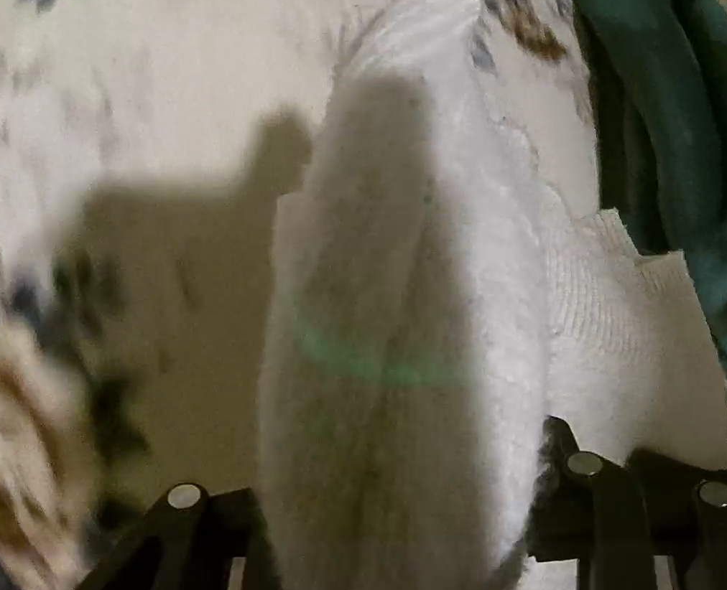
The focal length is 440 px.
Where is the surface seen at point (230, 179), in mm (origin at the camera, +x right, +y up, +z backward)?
(-73, 60, -220)

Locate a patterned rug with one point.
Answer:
[105, 15]

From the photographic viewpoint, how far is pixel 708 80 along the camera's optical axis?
0.38 meters

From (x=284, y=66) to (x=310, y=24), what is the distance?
0.05m

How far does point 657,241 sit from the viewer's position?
0.36 meters

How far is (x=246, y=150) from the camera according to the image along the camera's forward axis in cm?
22.8

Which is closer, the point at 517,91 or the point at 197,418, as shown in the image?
the point at 197,418

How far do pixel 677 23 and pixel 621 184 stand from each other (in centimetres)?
31.6

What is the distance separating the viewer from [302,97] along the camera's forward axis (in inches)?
10.00

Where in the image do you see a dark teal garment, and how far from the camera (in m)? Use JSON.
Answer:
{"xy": [679, 136], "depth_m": 0.345}

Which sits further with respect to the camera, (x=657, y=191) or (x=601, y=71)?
(x=601, y=71)

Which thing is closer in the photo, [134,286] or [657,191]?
[134,286]

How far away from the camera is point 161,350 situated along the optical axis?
18.5 centimetres

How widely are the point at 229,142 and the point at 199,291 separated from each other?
0.08 meters

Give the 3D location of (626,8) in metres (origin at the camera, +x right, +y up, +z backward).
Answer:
(0.377, 0.433, -0.460)

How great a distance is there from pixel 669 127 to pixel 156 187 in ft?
1.55

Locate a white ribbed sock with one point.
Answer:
(399, 322)

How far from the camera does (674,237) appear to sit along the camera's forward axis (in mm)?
333

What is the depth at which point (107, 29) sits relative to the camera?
188 mm

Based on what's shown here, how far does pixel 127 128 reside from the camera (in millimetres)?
191
